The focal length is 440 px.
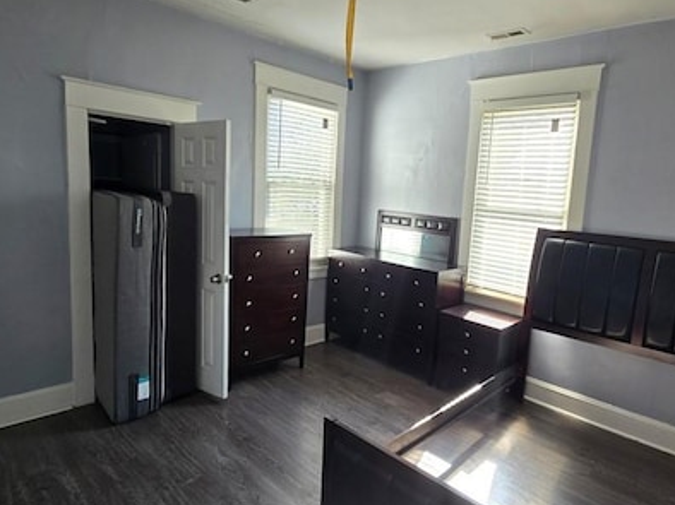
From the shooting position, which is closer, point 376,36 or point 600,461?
point 600,461

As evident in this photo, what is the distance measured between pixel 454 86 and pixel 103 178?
3.17 m

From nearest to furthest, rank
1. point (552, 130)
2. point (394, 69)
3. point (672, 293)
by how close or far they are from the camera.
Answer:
point (672, 293) → point (552, 130) → point (394, 69)

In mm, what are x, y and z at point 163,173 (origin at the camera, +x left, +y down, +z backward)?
(1243, -585, -3346)

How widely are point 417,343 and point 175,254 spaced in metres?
1.92

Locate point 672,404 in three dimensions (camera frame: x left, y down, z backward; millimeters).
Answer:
(-2062, 932, -2496)

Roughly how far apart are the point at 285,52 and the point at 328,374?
106 inches

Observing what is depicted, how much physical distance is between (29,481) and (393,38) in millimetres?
3469

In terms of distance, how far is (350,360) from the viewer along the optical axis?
12.7 ft

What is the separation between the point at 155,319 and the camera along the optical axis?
2.90m

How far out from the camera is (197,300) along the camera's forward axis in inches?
124

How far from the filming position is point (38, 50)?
2652 mm

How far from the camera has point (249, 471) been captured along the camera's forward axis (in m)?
2.40

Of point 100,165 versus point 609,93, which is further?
point 100,165

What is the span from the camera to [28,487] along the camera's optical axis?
2.30 meters

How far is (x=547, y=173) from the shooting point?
3.05 metres

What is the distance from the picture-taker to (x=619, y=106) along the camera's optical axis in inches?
104

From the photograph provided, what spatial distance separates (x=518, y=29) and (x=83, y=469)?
3.69 metres

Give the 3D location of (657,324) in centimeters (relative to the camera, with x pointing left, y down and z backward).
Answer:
(-190, 42, -241)

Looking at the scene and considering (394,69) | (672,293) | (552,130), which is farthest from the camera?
(394,69)

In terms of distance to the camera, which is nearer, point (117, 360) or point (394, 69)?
point (117, 360)

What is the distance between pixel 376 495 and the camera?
160 centimetres

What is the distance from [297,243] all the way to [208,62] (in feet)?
4.92
